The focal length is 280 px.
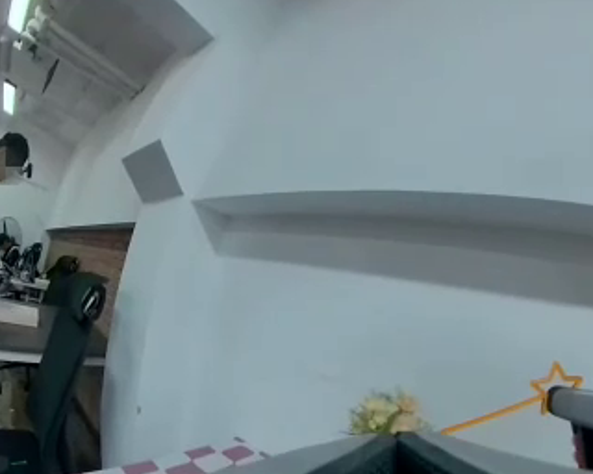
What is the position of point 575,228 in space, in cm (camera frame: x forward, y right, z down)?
(38.8, 54.7, -5.1)

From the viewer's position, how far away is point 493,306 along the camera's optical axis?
47.8cm

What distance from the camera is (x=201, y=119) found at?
1.067 metres

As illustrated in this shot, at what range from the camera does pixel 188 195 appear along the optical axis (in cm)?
104.8

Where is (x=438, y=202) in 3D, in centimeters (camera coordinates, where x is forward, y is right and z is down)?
(53.6, 28.5, -8.2)

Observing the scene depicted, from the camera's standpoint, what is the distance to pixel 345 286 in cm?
72.9

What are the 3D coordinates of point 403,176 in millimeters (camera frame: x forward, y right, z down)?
(554, 210, -131)

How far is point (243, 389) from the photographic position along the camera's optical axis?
2.727 ft

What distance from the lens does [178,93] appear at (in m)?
1.063

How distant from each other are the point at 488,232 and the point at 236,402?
899mm

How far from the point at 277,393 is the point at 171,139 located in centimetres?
88.6

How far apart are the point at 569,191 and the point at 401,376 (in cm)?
52.8

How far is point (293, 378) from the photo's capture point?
72.9 centimetres

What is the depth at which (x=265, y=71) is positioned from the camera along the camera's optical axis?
3.703 ft

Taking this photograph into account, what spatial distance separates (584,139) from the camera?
34.9 centimetres

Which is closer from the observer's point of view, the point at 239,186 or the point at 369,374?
the point at 369,374

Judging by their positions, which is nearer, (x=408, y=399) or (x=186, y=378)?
(x=408, y=399)

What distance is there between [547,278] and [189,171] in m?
1.130

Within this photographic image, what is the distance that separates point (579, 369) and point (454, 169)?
0.492 meters

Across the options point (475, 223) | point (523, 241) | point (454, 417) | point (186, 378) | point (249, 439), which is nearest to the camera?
point (454, 417)

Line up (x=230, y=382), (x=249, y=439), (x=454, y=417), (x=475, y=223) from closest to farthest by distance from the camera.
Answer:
1. (x=454, y=417)
2. (x=475, y=223)
3. (x=249, y=439)
4. (x=230, y=382)

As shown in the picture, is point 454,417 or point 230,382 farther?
point 230,382

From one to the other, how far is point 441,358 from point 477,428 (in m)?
0.177
